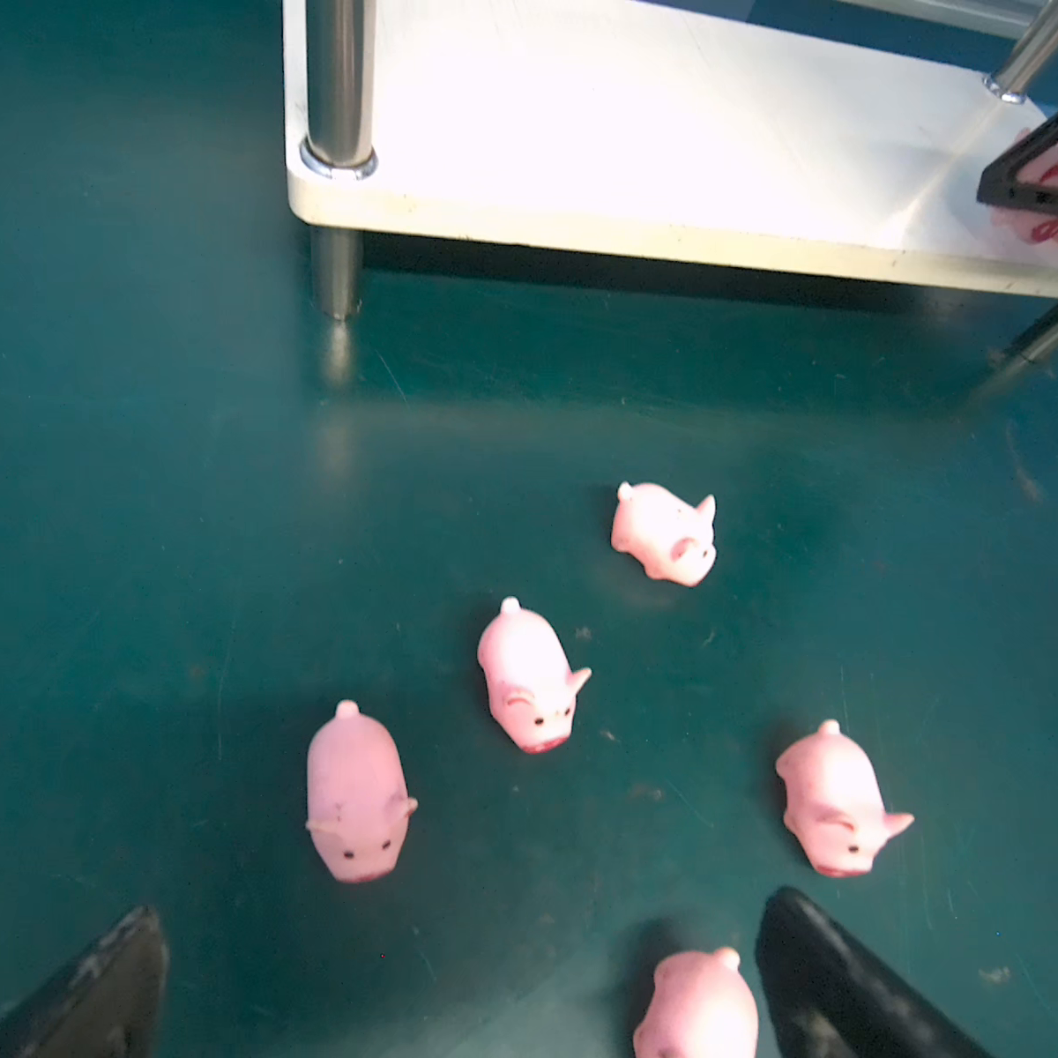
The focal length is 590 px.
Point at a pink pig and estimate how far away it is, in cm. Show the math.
Position in the image: (837, 817)
Edges: (795, 835), (873, 774)
Size in the image = sqrt((873 - 795)**2 + (835 - 774)**2) = 99 px
Actual size ~ 3.4 cm
Distance from the camera = focal length * actual size / size in the image = 590 * 3.4 / 99 = 20.3 cm
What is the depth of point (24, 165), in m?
0.290
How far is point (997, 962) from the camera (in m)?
0.221
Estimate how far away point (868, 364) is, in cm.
35.4
